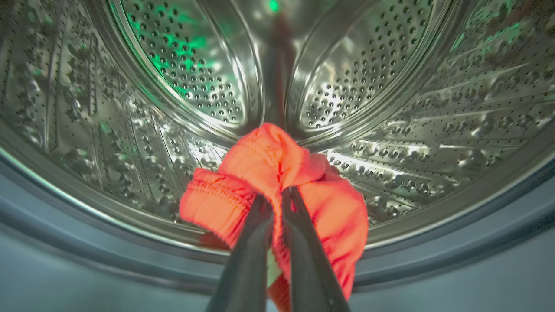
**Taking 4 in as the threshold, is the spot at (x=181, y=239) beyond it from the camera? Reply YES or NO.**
YES

